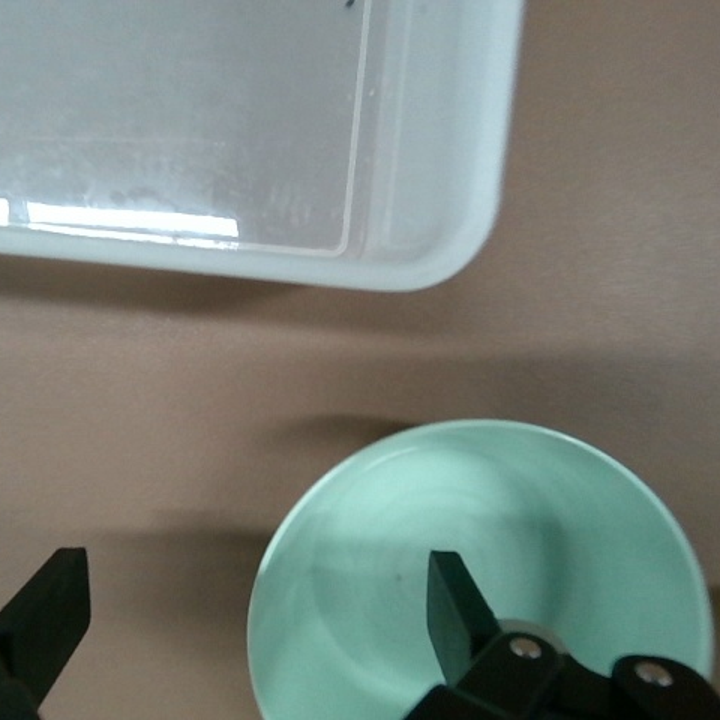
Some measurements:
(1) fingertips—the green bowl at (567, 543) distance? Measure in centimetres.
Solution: Roughly 10.2 centimetres.
